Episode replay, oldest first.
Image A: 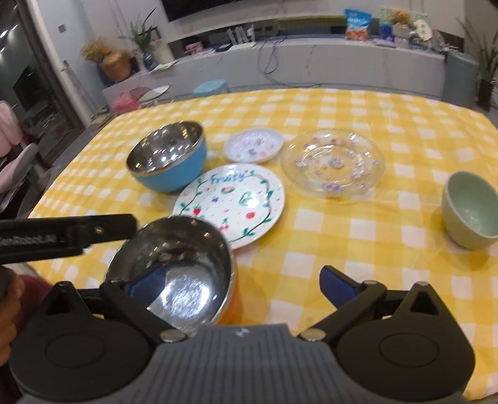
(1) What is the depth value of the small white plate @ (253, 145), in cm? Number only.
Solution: 40.5
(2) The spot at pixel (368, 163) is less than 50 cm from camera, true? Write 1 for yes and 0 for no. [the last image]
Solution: 1
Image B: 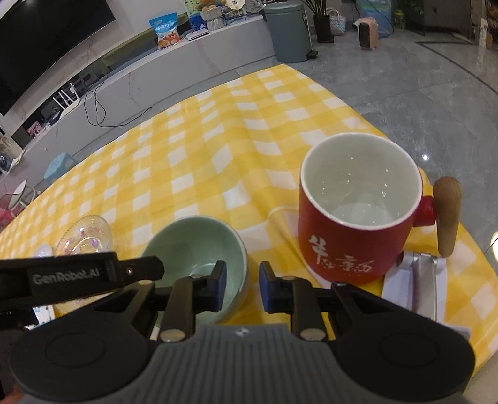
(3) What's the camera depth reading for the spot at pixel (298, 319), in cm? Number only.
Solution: 6.4
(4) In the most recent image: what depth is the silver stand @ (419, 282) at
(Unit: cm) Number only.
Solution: 14.6
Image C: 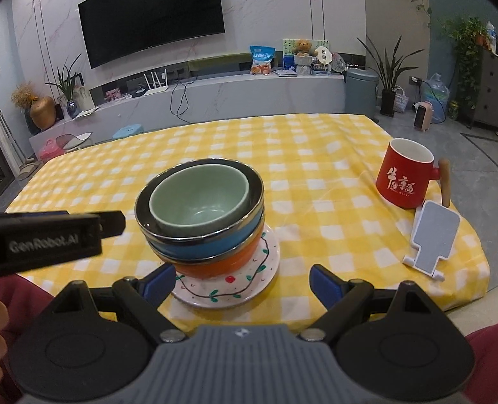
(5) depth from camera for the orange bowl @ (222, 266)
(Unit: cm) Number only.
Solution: 21.5
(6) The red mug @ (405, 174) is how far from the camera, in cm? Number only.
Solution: 31.0
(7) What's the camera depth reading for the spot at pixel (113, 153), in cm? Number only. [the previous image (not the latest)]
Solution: 43.0
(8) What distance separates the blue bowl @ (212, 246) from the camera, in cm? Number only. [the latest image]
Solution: 19.6
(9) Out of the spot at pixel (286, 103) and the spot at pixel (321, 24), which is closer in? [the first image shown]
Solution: spot at pixel (286, 103)
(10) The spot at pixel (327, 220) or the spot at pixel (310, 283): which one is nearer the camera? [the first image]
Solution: spot at pixel (310, 283)
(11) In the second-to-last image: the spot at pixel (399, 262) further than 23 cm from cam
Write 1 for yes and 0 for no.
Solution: 0
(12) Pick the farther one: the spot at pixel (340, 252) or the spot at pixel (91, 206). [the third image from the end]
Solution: spot at pixel (91, 206)
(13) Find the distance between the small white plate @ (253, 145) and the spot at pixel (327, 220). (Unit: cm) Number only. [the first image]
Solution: 19.5
